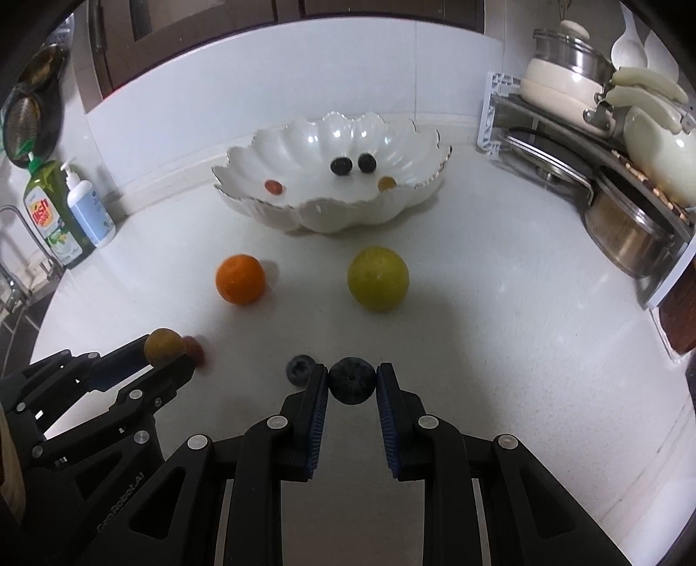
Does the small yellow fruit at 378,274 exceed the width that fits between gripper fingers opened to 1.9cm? yes
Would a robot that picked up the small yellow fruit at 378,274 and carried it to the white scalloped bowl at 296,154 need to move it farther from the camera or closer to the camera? farther
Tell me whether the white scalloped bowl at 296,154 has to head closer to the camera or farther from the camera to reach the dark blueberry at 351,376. closer
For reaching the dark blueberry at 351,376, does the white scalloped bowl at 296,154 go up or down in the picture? down
